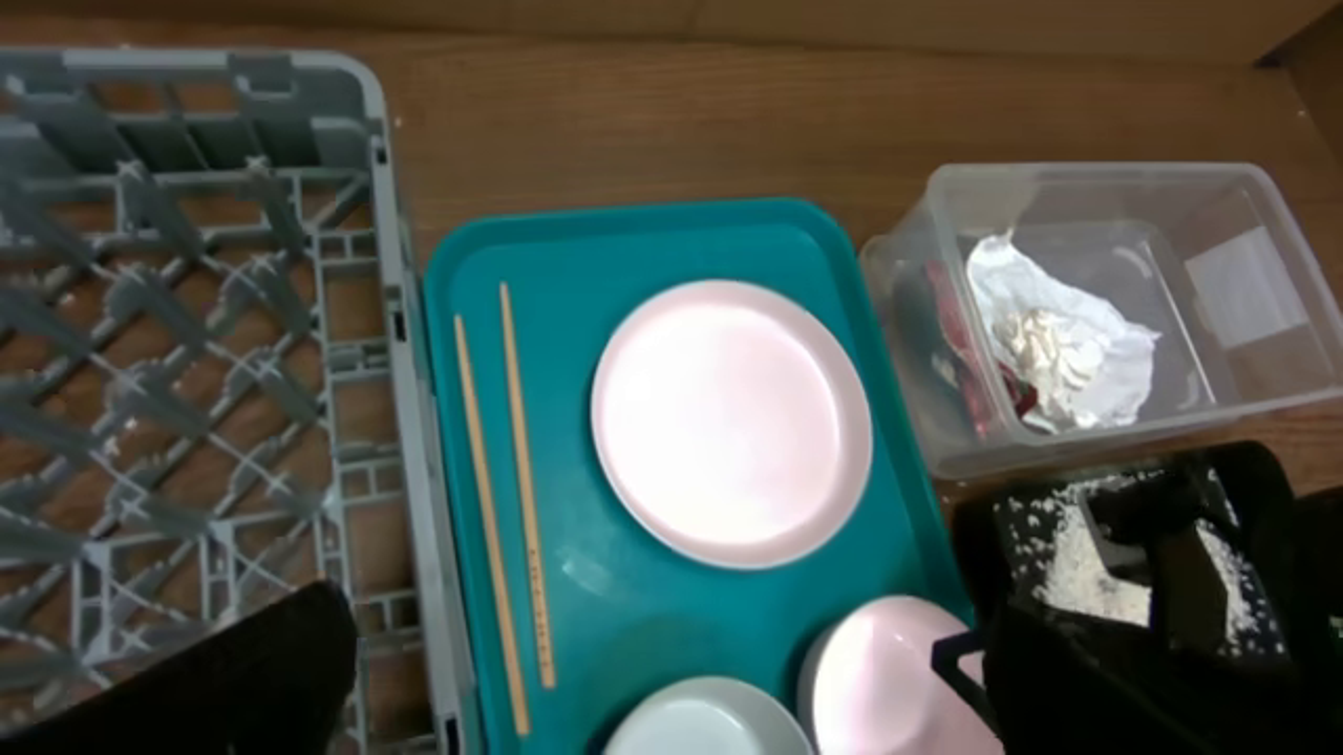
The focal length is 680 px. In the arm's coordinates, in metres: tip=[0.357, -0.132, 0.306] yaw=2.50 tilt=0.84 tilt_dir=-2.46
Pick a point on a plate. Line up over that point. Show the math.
Plate: pixel (729, 401)
Going straight down, the gripper lands at: (518, 625)
Error right in the picture ≈ 0.124 m
Error up in the picture ≈ 0.140 m
Picture right, in the arm's axes = (cos(yaw), sin(yaw)) = (cos(2.50), sin(2.50)) = (-0.801, 0.598)
Picture up, in the arm's axes = (-sin(yaw), cos(yaw)) = (-0.598, -0.801)
Move = error right × picture right + error up × picture up = 0.124 × (-0.801, 0.598) + 0.140 × (-0.598, -0.801) = (-0.183, -0.038) m
Goal = tip + move = (0.357, -0.132) + (-0.183, -0.038) = (0.174, -0.170) m
Length of the move = √((-0.183)² + (-0.038)²) = 0.187 m
Lined up before the move (within 0.02 m)? 0.187 ≥ 0.02, so no
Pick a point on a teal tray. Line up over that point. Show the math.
Teal tray: pixel (664, 619)
Going straight down, the gripper lands at: (518, 625)
Error right in the picture ≈ 0.083 m
Error up in the picture ≈ 0.004 m
Picture right, in the arm's axes = (cos(yaw), sin(yaw)) = (cos(2.50), sin(2.50)) = (-0.801, 0.598)
Picture up, in the arm's axes = (-sin(yaw), cos(yaw)) = (-0.598, -0.801)
Move = error right × picture right + error up × picture up = 0.083 × (-0.801, 0.598) + 0.004 × (-0.598, -0.801) = (-0.069, 0.046) m
Goal = tip + move = (0.357, -0.132) + (-0.069, 0.046) = (0.288, -0.086) m
Length of the move = √((-0.069)² + 0.046²) = 0.083 m
Lined up before the move (within 0.02 m)? 0.083 ≥ 0.02, so no
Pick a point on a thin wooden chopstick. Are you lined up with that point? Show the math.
Thin wooden chopstick: pixel (464, 353)
Going straight down, the gripper lands at: (518, 625)
Error right in the picture ≈ -0.045 m
Error up in the picture ≈ 0.154 m
Picture right, in the arm's axes = (cos(yaw), sin(yaw)) = (cos(2.50), sin(2.50)) = (-0.801, 0.598)
Picture up, in the arm's axes = (-sin(yaw), cos(yaw)) = (-0.598, -0.801)
Move = error right × picture right + error up × picture up = -0.045 × (-0.801, 0.598) + 0.154 × (-0.598, -0.801) = (-0.056, -0.150) m
Goal = tip + move = (0.357, -0.132) + (-0.056, -0.150) = (0.301, -0.282) m
Length of the move = √((-0.056)² + (-0.150)²) = 0.160 m
Lined up (within 0.02 m)? 0.160 ≥ 0.02, so no
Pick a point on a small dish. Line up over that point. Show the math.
Small dish: pixel (710, 716)
Going straight down, the gripper lands at: (518, 625)
Error right in the picture ≈ 0.108 m
Error up in the picture ≈ -0.046 m
Picture right, in the arm's axes = (cos(yaw), sin(yaw)) = (cos(2.50), sin(2.50)) = (-0.801, 0.598)
Picture up, in the arm's axes = (-sin(yaw), cos(yaw)) = (-0.598, -0.801)
Move = error right × picture right + error up × picture up = 0.108 × (-0.801, 0.598) + (-0.046) × (-0.598, -0.801) = (-0.059, 0.101) m
Goal = tip + move = (0.357, -0.132) + (-0.059, 0.101) = (0.298, -0.031) m
Length of the move = √((-0.059)² + 0.101²) = 0.117 m
Lined up before the move (within 0.02 m)? 0.117 ≥ 0.02, so no
